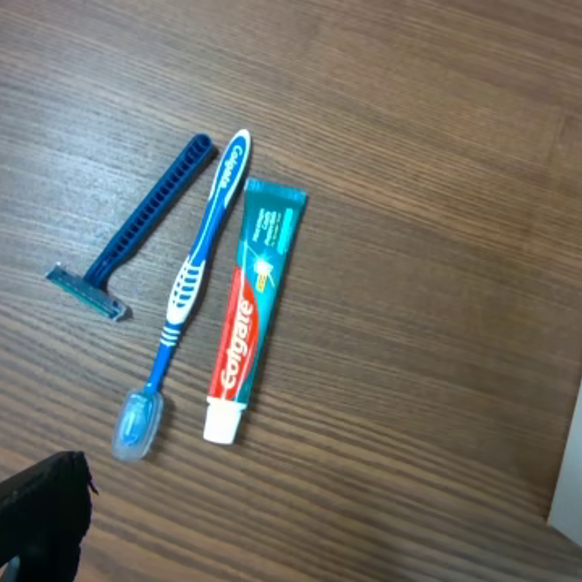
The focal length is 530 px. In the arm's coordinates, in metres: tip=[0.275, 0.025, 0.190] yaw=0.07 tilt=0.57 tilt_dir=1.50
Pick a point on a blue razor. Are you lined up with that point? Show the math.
Blue razor: at (88, 285)
Where the gripper would land: (308, 390)
Error right in the picture ≈ -0.118 m
Error up in the picture ≈ 0.055 m
Picture right, in the arm's axes = (cos(yaw), sin(yaw)) = (cos(0.07), sin(0.07)) = (0.998, 0.070)
Picture up, in the arm's axes = (-sin(yaw), cos(yaw)) = (-0.070, 0.998)
Move = error right * picture right + error up * picture up = -0.118 * (0.998, 0.070) + 0.055 * (-0.070, 0.998) = (-0.122, 0.047) m
New position = tip + move = (0.275, 0.025) + (-0.122, 0.047) = (0.153, 0.072) m
Length of the move = sqrt((-0.122)^2 + 0.047^2) = 0.131 m
Lined up (within 0.02 m)? 0.131 >= 0.02, so no
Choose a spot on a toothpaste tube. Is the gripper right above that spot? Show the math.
Toothpaste tube: at (274, 202)
Where the gripper would land: (308, 390)
Error right in the picture ≈ -0.022 m
Error up in the picture ≈ 0.104 m
Picture right, in the arm's axes = (cos(yaw), sin(yaw)) = (cos(0.07), sin(0.07)) = (0.998, 0.070)
Picture up, in the arm's axes = (-sin(yaw), cos(yaw)) = (-0.070, 0.998)
Move = error right * picture right + error up * picture up = -0.022 * (0.998, 0.070) + 0.104 * (-0.070, 0.998) = (-0.029, 0.102) m
New position = tip + move = (0.275, 0.025) + (-0.029, 0.102) = (0.246, 0.127) m
Length of the move = sqrt((-0.029)^2 + 0.102^2) = 0.106 m
Lined up (within 0.02 m)? 0.106 >= 0.02, so no
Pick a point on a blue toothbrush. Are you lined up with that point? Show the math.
Blue toothbrush: at (144, 403)
Where the gripper would land: (308, 390)
Error right in the picture ≈ -0.085 m
Error up in the picture ≈ -0.006 m
Picture right, in the arm's axes = (cos(yaw), sin(yaw)) = (cos(0.07), sin(0.07)) = (0.998, 0.070)
Picture up, in the arm's axes = (-sin(yaw), cos(yaw)) = (-0.070, 0.998)
Move = error right * picture right + error up * picture up = -0.085 * (0.998, 0.070) + (-0.006) * (-0.070, 0.998) = (-0.084, -0.012) m
New position = tip + move = (0.275, 0.025) + (-0.084, -0.012) = (0.191, 0.013) m
Length of the move = sqrt((-0.084)^2 + (-0.012)^2) = 0.085 m
Lined up (within 0.02 m)? 0.085 >= 0.02, so no
